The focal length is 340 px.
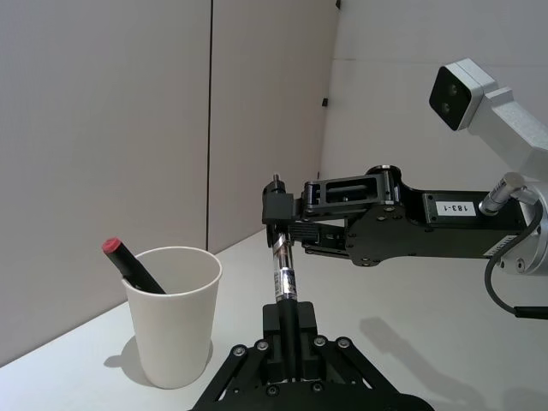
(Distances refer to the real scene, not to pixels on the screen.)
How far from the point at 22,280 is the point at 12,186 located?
93 millimetres

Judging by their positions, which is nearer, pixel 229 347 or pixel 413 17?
pixel 229 347

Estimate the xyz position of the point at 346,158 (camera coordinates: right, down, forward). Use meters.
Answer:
(0.168, -0.099, 0.799)

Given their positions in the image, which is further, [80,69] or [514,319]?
[514,319]

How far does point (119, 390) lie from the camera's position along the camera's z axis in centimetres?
31.1

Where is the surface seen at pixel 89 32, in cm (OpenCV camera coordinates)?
(-17.6, -15.9, 31.5)

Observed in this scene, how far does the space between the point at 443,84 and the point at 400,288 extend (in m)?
0.344

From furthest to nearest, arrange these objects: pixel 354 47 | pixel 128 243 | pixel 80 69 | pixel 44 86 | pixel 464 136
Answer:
pixel 354 47 → pixel 464 136 → pixel 128 243 → pixel 80 69 → pixel 44 86

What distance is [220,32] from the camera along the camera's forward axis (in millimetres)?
459

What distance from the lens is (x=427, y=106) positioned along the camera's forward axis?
2.236ft

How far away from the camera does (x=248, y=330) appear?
403mm

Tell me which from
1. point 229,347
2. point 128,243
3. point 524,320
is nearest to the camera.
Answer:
point 229,347

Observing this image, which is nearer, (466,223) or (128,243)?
(466,223)

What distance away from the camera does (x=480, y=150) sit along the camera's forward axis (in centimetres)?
65.0

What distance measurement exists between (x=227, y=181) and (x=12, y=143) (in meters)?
0.304

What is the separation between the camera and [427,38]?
2.150 ft

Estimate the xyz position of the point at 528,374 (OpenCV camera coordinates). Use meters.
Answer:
(0.287, 0.197, 0.379)

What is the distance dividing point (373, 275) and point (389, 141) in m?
0.323

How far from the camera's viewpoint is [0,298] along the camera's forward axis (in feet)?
1.003

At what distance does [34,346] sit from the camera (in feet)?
1.127

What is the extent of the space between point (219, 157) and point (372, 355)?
1.123 feet

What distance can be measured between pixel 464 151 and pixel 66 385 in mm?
723

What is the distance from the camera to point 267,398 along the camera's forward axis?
0.365 feet
